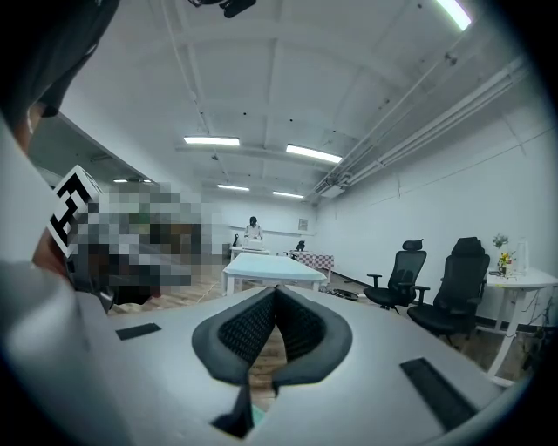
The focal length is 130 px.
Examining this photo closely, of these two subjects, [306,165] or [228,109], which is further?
[306,165]

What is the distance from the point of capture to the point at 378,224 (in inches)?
105.66

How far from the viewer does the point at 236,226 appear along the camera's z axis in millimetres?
5480

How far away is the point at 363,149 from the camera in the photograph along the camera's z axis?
267.9cm

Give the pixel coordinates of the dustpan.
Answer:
(260, 419)

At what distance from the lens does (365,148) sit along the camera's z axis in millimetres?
2588

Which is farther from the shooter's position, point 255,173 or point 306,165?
point 255,173

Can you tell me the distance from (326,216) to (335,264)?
198.6cm

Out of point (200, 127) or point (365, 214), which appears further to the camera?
point (365, 214)

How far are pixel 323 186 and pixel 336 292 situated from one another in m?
3.28

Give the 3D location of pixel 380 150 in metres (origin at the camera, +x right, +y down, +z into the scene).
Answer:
(2.479, -1.687, 2.460)

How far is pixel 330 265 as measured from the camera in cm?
313.7

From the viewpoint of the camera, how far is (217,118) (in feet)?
8.23

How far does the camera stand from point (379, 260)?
248.6 cm

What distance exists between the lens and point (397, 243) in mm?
2112

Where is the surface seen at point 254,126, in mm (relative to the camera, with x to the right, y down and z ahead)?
(-567, -2265, 2763)

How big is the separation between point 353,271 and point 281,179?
3958 millimetres

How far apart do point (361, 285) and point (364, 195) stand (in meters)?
2.44
